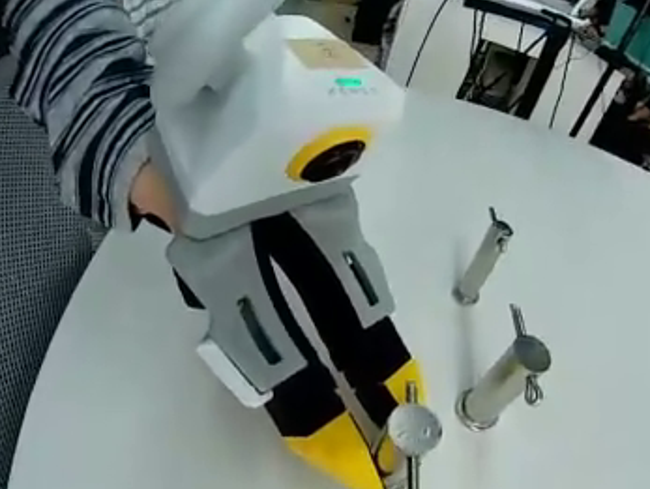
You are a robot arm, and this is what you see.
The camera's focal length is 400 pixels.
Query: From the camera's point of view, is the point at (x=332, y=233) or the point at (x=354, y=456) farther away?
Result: point at (x=332, y=233)
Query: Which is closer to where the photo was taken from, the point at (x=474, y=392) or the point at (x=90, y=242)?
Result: point at (x=474, y=392)
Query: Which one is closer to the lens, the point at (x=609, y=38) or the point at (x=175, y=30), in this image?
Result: point at (x=175, y=30)
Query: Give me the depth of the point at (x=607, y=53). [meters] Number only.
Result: 1.325
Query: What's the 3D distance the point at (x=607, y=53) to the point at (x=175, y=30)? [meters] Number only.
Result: 1.961
